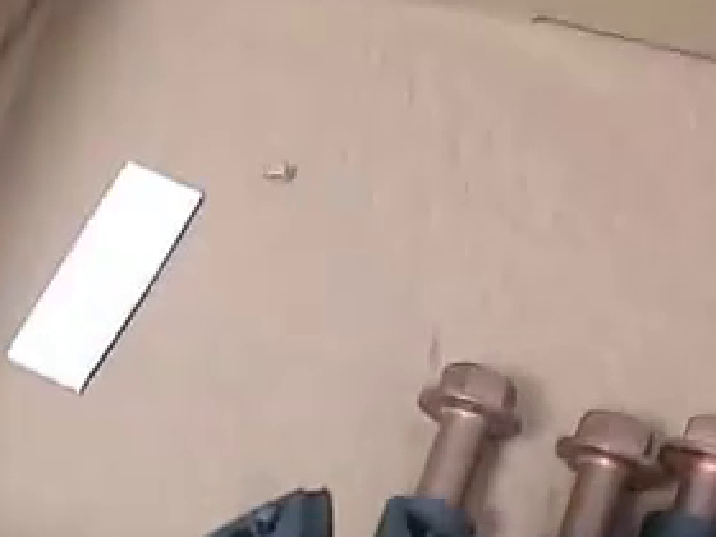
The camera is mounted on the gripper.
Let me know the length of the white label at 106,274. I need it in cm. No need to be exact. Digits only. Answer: 5
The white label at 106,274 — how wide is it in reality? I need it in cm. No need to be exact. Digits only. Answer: 2
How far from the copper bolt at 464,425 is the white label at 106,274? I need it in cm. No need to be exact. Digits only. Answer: 8
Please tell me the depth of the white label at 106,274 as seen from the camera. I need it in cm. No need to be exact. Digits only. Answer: 24
